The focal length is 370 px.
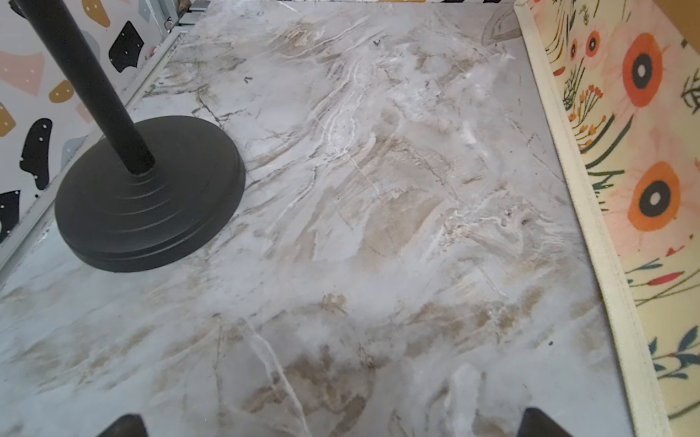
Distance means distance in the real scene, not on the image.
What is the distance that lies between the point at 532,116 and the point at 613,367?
0.532 feet

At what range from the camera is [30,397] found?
6.43 inches

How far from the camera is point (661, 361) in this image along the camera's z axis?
0.16 m

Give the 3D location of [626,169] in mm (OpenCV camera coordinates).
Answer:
(143, -24, 199)

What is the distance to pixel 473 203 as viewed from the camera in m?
0.22

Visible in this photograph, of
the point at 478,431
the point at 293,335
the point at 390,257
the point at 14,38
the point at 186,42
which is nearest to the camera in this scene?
the point at 478,431

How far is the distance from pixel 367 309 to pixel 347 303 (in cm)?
1.0

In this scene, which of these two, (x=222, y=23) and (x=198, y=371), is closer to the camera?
(x=198, y=371)

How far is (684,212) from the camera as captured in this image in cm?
16.5

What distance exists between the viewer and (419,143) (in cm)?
25.4

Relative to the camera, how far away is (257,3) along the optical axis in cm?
39.2

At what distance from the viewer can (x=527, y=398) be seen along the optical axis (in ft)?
0.52

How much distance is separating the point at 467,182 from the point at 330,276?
103 mm

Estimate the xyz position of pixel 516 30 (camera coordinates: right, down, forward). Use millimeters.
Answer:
(146, -155, 334)

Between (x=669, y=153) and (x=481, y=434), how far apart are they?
0.14m

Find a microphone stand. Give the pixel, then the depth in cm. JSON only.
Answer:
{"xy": [151, 195], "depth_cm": 21.2}

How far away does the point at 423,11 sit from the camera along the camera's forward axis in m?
0.36

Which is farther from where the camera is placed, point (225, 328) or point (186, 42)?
point (186, 42)
